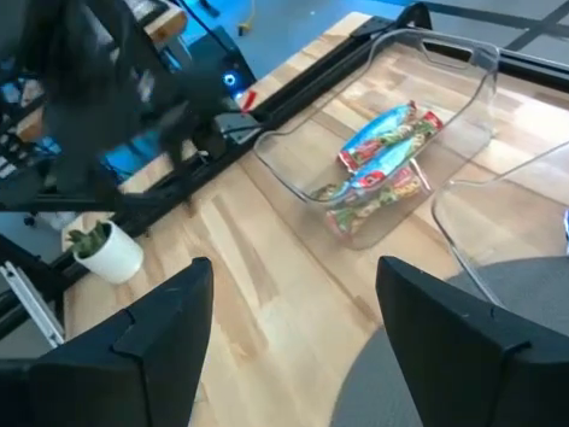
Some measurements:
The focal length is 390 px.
(1) Work out how far point [298, 370] is from point [430, 175]. (in cm)
Solution: 27.4 centimeters
(2) Work out how far point [512, 173] is from point [318, 179]. (in cm)
Solution: 23.7 centimeters
(3) Work out how far point [236, 65] is from point [29, 123]. (in cm)
Solution: 122.5 centimeters
(4) How much farther off is point [29, 123] than point [544, 95] in cm?
Solution: 95.2 centimeters
(5) Which one is less deep in the scene, point [236, 65] or point [318, 179]?
Solution: point [318, 179]
(6) Which object lies further away from the lens, point [430, 175] or point [298, 370]?
Solution: point [430, 175]
(7) Tell me how far into the scene point [512, 173] sits, measured from the camera. (in cm)
Solution: 43.5 centimeters
